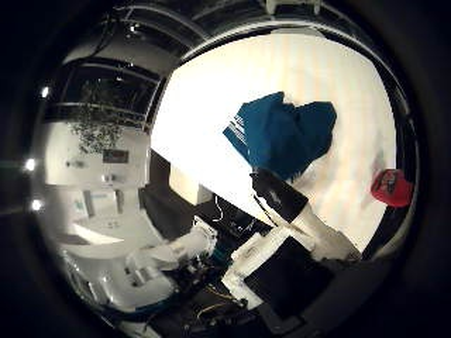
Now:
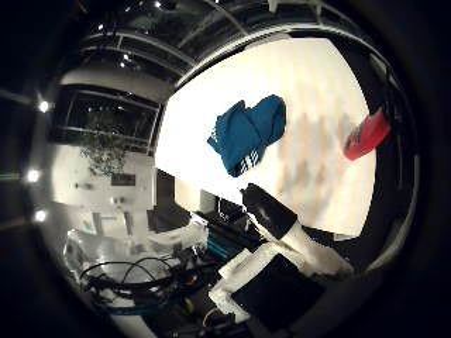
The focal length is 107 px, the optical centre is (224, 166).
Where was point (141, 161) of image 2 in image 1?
[135, 137]
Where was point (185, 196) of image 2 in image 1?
[182, 184]
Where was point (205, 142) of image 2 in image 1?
[218, 134]
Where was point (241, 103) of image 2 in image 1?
[279, 95]
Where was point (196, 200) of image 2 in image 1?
[193, 190]
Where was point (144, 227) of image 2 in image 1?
[135, 204]
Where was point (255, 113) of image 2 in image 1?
[306, 119]
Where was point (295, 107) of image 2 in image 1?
[342, 124]
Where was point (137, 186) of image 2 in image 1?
[129, 163]
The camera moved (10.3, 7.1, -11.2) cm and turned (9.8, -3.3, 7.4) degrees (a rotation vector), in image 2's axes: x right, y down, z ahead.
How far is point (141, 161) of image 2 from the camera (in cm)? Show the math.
Same point in image 1: (135, 137)
Lens distortion: too large to triangulate
Depth by eye: about 267.1 cm
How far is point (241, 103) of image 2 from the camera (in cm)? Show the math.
Same point in image 1: (279, 95)
Lens distortion: too large to triangulate
Depth by eye: about 42.5 cm
